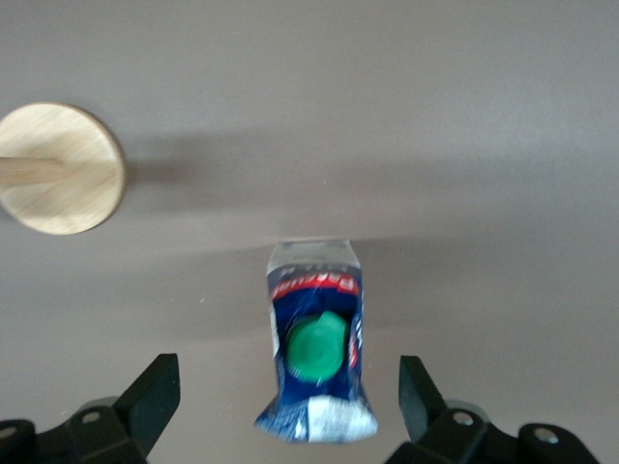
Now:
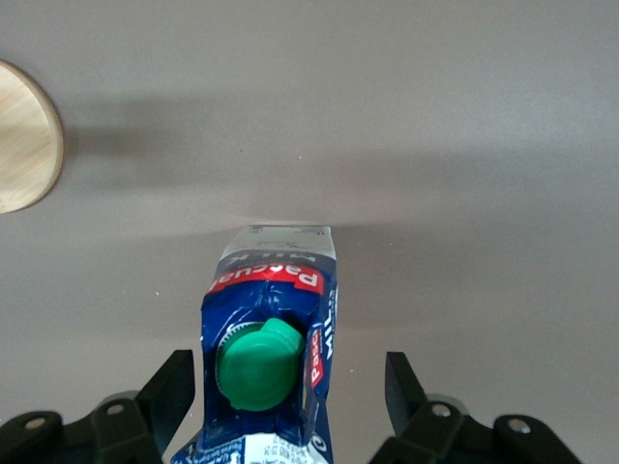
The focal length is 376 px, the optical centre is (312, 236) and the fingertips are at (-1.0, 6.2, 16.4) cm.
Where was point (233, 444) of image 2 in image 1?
[302, 403]
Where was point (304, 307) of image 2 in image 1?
[345, 306]
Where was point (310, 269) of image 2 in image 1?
[347, 277]
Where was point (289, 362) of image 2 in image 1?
[338, 345]
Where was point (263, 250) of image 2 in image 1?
[304, 264]
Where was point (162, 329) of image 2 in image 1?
[204, 331]
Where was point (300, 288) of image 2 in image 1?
[341, 292]
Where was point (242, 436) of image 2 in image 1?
[308, 397]
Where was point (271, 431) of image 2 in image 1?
[328, 393]
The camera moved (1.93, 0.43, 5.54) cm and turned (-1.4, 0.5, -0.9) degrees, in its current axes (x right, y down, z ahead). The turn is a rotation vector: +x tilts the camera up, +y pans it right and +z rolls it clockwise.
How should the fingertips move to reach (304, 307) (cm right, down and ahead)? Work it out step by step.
Match in image 1: (345, 306)
Lens distortion: small
With the camera's turn undone = (345, 306) rotated by (1.4, -0.5, 0.9) degrees = (341, 297)
Parallax in x = 341 - 304 = 37 px
Pixels from centre = 341 - 312 = 29 px
Depth = (focal length · move right - pixels from centre · move ahead) / parallax = (376 · 1.93 - 29 · 5.54) / 37 = (725.68 - 160.66) / 37 = 565.02 / 37 = 15.3 cm
Right of the camera = (x - centre x) · depth / focal length = (304 - 312) · 15.3 / 376 = -0.3 cm
Down from the camera = (y - centre y) · depth / focal length = (307 - 236) · 15.3 / 376 = 2.9 cm
From the fingertips = (right, down, depth) - fingertips = (-0.3, 2.9, 15.3) - (-1.0, 6.2, 16.4) = (0.7, -3.3, -1.1) cm
Between the fingers? no
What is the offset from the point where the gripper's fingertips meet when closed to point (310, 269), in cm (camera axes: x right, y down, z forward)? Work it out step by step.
Match in image 1: (347, 277)
Lens distortion: small
With the camera's turn undone = (347, 277) rotated by (1.4, -0.5, 0.9) degrees = (343, 268)
Parallax in x = 343 - 310 = 33 px
Pixels from centre = 343 - 312 = 31 px
Depth = (focal length · move right - pixels from centre · move ahead) / parallax = (376 · 1.93 - 31 · 5.54) / 33 = (725.68 - 171.74) / 33 = 553.94 / 33 = 16.8 cm
Right of the camera = (x - centre x) · depth / focal length = (310 - 312) · 16.8 / 376 = -0.1 cm
Down from the camera = (y - centre y) · depth / focal length = (269 - 236) · 16.8 / 376 = 1.5 cm
From the fingertips = (right, down, depth) - fingertips = (-0.1, 1.5, 16.8) - (-1.0, 6.2, 16.4) = (0.9, -4.7, 0.4) cm
Between the fingers? no
